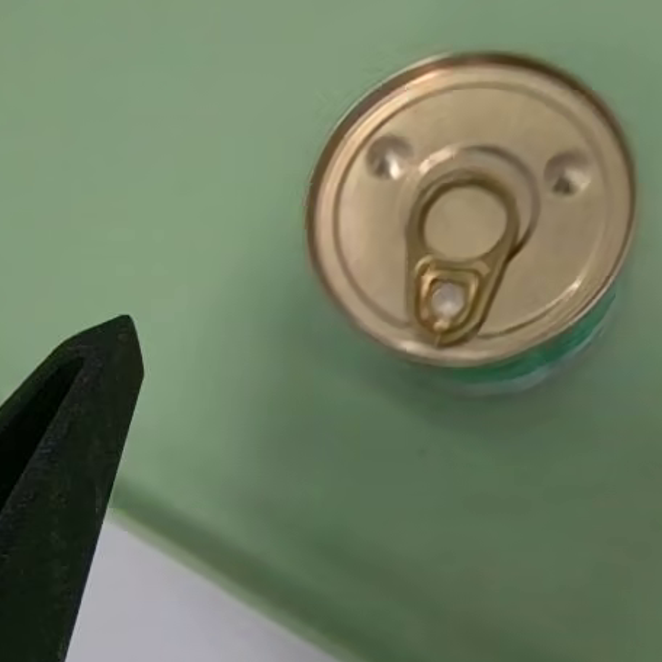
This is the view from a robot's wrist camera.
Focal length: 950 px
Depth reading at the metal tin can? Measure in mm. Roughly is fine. 186 millimetres
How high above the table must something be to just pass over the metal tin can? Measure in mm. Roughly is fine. 38 millimetres
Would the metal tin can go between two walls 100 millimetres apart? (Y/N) Y
